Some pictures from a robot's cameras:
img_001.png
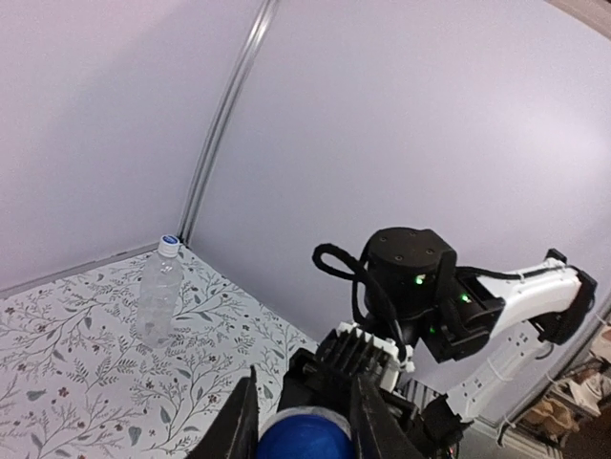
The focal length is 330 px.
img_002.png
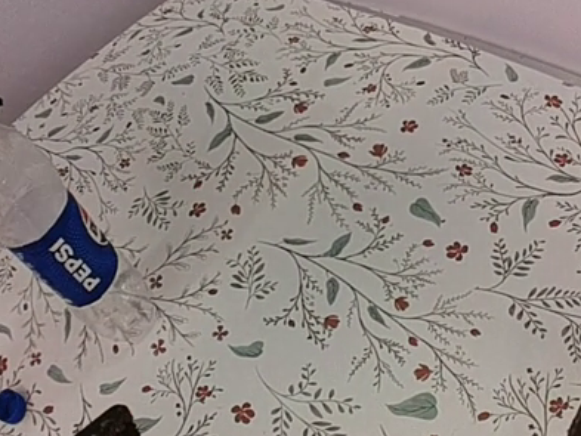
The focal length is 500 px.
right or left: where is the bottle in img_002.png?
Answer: left
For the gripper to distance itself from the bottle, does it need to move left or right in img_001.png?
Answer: right
